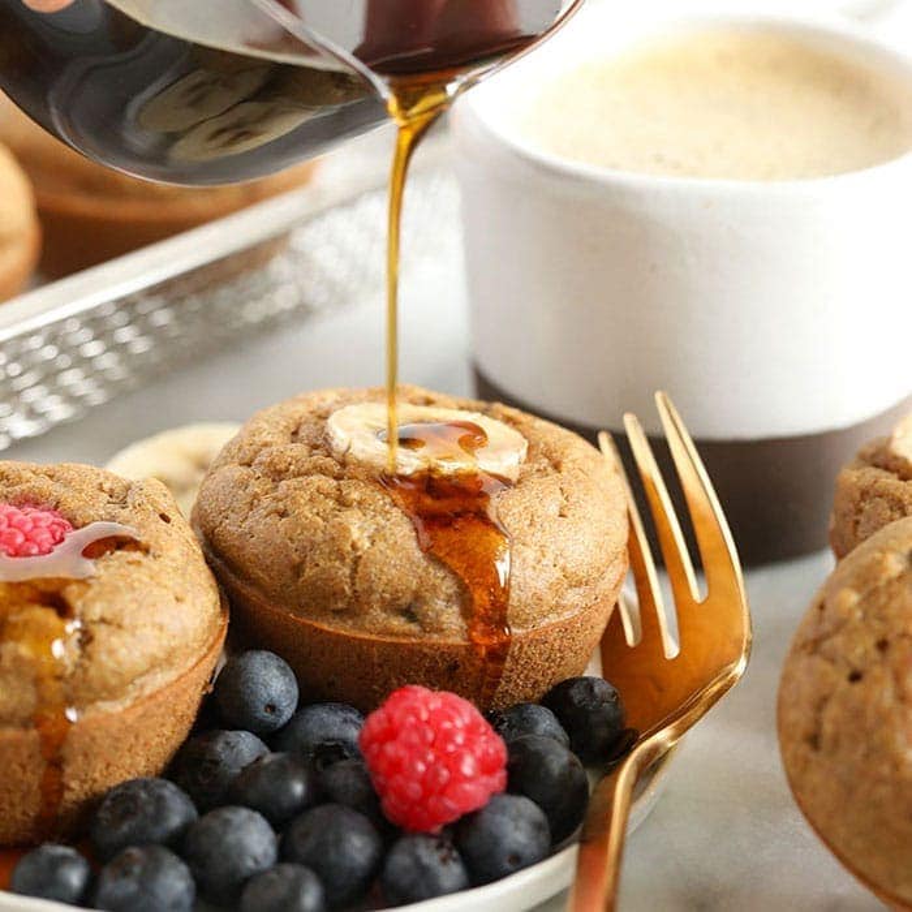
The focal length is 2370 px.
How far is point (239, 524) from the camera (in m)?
0.366
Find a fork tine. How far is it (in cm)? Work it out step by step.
Position in the image: (640, 564)
Edges: (606, 431), (669, 658)
Apparent size = √((669 - 606)² + (658 - 431)²) = 236 px
Actual size ≈ 3.9 cm
Depth = focal length · actual size / apparent size = 2370 · 3.9 / 236 = 39.2 cm
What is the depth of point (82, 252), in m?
0.528
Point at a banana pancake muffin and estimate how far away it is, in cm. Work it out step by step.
Position in the image: (388, 567)
Edges: (193, 516), (623, 575)
Apparent size = √((623 - 193)² + (575 - 516)²) = 434 px
Actual size ≈ 6.7 cm
Depth = focal length · actual size / apparent size = 2370 · 6.7 / 434 = 36.6 cm
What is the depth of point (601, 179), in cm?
40.5
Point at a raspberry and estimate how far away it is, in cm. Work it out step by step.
Position in the image: (431, 758)
Edges: (379, 708), (484, 805)
Apparent size = √((484 - 379)² + (805 - 708)²) = 143 px
Actual size ≈ 2.0 cm
Depth = focal length · actual size / apparent size = 2370 · 2.0 / 143 = 33.1 cm
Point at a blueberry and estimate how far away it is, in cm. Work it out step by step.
Position in the image: (141, 816)
Edges: (89, 833), (192, 801)
Apparent size = √((192 - 89)² + (833 - 801)²) = 108 px
Actual size ≈ 1.5 cm
Depth = focal length · actual size / apparent size = 2370 · 1.5 / 108 = 32.9 cm
